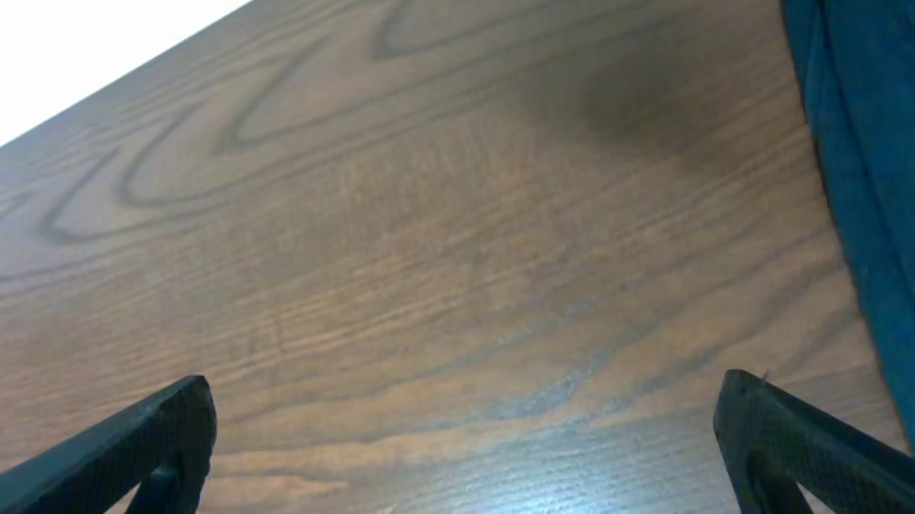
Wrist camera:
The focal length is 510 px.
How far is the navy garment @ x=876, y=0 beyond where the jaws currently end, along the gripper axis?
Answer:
7.3 inches
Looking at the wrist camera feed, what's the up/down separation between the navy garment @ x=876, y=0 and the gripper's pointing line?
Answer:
2.8 inches up
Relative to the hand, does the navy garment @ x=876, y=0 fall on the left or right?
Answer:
right
